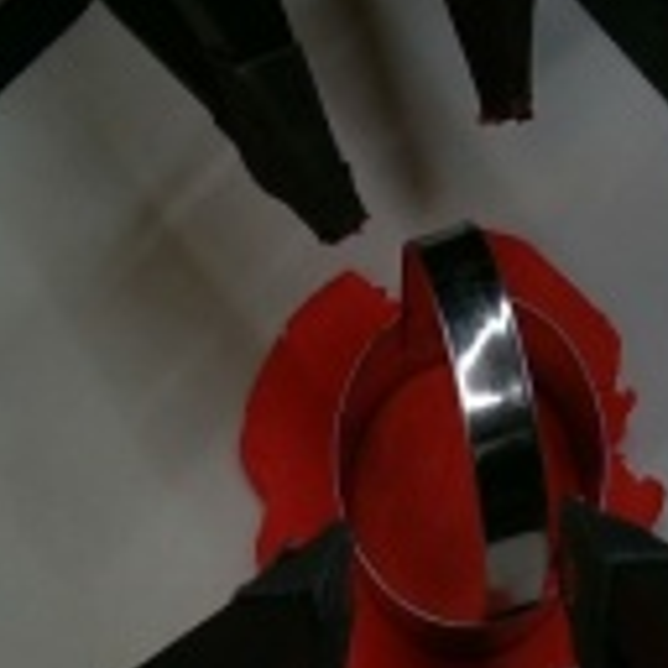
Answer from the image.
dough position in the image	(425, 649)
